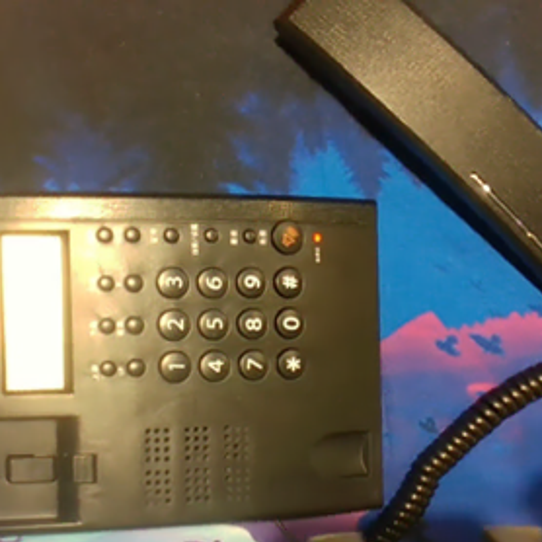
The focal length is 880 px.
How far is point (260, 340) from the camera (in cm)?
39.5
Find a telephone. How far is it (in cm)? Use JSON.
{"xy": [154, 365], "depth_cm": 38.3}
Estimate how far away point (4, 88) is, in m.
0.420
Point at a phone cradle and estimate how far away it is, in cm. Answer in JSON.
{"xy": [160, 468], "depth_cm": 38.3}
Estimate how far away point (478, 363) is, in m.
0.428
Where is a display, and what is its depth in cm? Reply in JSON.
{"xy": [32, 310], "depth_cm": 37.5}
